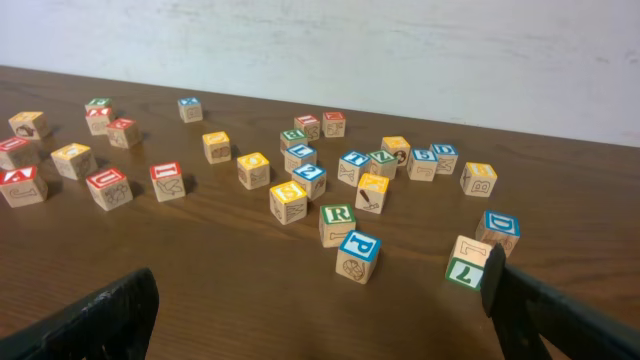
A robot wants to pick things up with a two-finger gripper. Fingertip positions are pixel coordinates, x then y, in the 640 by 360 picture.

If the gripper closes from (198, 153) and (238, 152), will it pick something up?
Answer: Yes

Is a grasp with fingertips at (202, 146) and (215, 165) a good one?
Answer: Yes

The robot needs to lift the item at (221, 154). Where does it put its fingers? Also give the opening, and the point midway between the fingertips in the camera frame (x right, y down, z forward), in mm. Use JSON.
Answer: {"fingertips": [[190, 151], [247, 155]], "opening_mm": 79, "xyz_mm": [-132, -34, 439]}

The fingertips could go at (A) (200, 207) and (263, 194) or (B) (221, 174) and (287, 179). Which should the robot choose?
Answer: B

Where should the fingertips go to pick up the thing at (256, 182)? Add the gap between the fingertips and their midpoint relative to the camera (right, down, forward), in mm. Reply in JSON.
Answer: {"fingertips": [[234, 184], [272, 171]], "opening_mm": 52, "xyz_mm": [-76, -1, 397]}

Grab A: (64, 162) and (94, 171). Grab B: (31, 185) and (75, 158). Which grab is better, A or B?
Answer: A

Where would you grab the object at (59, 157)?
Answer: [[51, 172], [103, 162]]

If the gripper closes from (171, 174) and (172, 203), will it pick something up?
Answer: Yes

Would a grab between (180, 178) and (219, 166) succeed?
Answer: No

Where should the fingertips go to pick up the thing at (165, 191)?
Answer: [[144, 193], [193, 183]]

